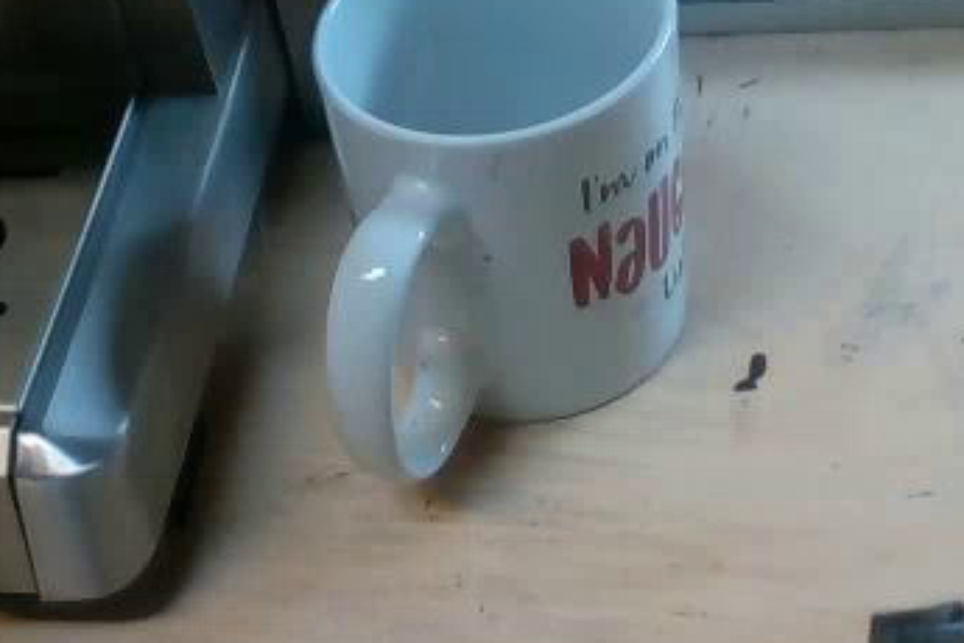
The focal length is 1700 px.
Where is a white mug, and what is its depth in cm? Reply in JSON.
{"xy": [518, 171], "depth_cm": 36.2}
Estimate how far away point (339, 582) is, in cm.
40.6
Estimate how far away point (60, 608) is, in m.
0.415
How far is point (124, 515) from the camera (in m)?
0.386
